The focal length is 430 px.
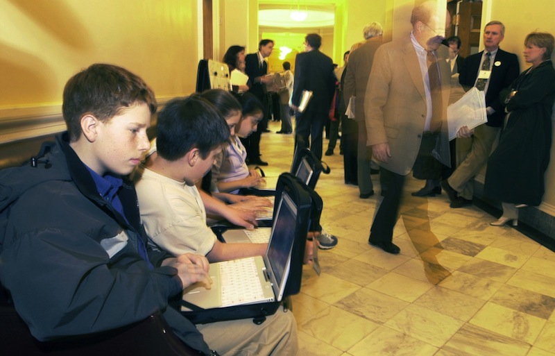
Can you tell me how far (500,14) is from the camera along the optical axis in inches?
176

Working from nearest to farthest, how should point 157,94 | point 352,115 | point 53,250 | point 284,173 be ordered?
point 53,250, point 284,173, point 157,94, point 352,115

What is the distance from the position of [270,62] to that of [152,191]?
73.7 feet

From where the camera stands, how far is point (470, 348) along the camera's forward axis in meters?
2.05

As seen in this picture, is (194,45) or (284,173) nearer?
(284,173)

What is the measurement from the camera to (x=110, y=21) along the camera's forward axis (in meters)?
2.42

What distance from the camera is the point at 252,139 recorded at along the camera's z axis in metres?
6.39

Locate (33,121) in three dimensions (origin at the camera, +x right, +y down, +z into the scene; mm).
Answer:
(-921, -212, 1639)

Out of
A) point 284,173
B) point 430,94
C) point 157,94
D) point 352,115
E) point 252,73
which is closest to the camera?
point 284,173

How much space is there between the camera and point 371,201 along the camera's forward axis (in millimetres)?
4695

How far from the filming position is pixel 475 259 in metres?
3.15

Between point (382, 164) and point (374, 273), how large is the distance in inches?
28.7

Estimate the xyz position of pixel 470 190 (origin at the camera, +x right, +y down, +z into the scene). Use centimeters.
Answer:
(203, 13, 455)

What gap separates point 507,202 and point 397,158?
5.44 feet

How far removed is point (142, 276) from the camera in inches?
38.2

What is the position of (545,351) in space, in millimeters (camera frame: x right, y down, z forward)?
(1263, 817, 2043)

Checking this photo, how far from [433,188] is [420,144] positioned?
2467 millimetres

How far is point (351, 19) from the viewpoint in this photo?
36.1 ft

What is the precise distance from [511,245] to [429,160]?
4.15 ft

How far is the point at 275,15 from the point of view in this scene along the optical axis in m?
16.8

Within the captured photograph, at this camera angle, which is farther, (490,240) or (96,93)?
(490,240)

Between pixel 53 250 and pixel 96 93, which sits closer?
pixel 53 250

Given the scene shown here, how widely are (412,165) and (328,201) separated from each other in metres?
1.97
